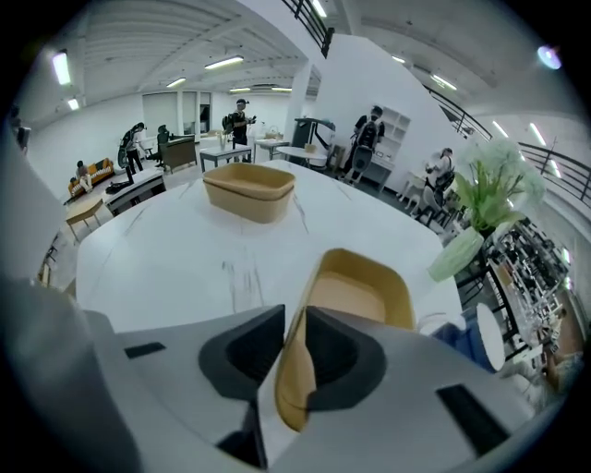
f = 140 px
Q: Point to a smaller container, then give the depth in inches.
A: (359, 296), 5.8 inches
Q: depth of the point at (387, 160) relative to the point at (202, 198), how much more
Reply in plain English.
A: The camera's distance to the point at (387, 160) is greater than its distance to the point at (202, 198) by 100.2 inches.
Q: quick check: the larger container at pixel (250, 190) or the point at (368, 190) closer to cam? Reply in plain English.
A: Checking the larger container at pixel (250, 190) against the point at (368, 190), the one with less depth is the larger container at pixel (250, 190).
